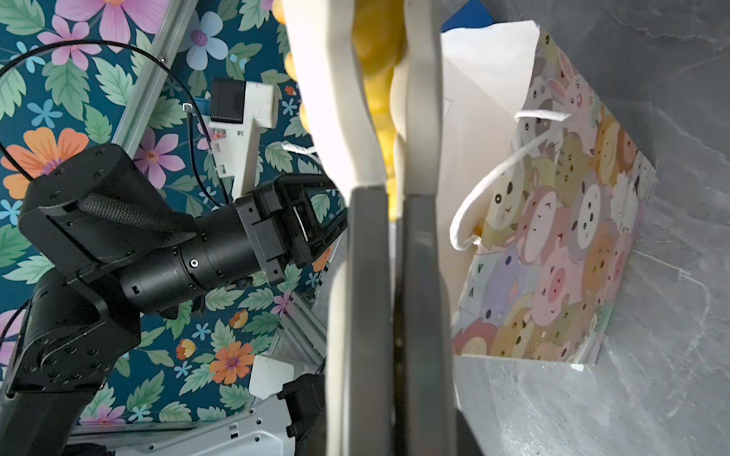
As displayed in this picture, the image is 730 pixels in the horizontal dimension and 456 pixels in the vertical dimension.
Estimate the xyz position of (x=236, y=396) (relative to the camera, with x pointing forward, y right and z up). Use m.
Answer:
(0.888, -0.266, -0.328)

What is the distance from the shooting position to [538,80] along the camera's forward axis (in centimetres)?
24.2

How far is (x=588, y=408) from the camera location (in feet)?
1.369

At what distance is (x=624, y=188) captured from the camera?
0.361 metres

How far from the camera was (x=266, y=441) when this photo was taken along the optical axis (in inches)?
19.74

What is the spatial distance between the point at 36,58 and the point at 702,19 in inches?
31.79

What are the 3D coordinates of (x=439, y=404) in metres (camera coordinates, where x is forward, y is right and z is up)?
(0.067, 0.013, -0.027)

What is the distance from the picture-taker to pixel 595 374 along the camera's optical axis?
1.373ft

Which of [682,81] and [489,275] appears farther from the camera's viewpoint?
[682,81]

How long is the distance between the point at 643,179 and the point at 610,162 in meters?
0.094

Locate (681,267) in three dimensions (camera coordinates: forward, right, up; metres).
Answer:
(0.380, 0.312, -0.036)

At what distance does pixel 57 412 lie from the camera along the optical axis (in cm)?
32.3

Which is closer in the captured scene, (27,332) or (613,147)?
(27,332)

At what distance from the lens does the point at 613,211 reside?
0.350 meters

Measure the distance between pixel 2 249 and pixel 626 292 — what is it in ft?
2.604

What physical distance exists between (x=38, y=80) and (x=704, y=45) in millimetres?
808

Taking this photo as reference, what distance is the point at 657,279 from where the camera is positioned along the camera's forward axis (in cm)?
39.3

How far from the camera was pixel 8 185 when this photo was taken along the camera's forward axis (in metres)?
0.568

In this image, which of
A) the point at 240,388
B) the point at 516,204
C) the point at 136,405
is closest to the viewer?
the point at 516,204

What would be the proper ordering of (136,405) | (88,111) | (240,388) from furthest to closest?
(240,388) > (136,405) > (88,111)

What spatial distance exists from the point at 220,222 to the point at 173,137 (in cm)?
42.6

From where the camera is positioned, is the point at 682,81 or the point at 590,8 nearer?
the point at 682,81

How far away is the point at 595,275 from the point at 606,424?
0.158 meters
